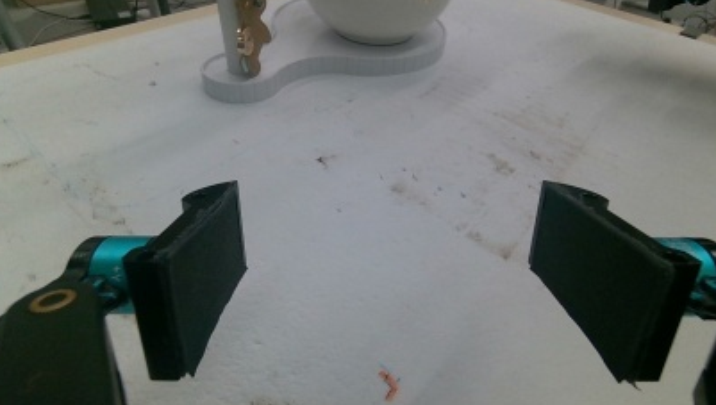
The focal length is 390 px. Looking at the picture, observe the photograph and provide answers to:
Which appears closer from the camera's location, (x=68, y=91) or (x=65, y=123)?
(x=65, y=123)

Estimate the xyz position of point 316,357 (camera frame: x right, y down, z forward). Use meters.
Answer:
(-0.016, 0.062, 0.155)

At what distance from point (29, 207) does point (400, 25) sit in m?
0.28

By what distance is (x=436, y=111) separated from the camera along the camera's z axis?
296 millimetres

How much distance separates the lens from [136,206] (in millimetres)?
204

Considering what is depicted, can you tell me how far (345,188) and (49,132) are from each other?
0.19 m

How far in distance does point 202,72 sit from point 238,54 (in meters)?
0.03

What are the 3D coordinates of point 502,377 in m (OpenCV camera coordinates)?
(0.058, 0.070, 0.156)

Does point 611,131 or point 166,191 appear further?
point 611,131

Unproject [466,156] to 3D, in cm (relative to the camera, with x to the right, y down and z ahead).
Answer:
(7.3, -3.1, 25.9)

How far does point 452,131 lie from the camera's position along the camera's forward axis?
0.913 feet

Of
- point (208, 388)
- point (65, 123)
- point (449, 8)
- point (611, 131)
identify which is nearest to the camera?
point (208, 388)

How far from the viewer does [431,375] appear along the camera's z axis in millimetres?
154

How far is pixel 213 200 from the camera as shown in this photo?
0.09 m

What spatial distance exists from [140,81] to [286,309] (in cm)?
23.2

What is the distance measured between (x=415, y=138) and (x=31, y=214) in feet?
0.74

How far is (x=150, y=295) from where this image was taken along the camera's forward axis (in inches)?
2.72

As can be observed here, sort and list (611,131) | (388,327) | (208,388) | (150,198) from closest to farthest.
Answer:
(208,388), (388,327), (150,198), (611,131)

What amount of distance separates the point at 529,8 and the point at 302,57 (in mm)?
353

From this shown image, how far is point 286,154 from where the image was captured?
9.62 inches

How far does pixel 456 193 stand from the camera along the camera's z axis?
0.23 m

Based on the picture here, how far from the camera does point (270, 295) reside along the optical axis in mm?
173

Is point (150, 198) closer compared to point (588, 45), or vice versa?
point (150, 198)
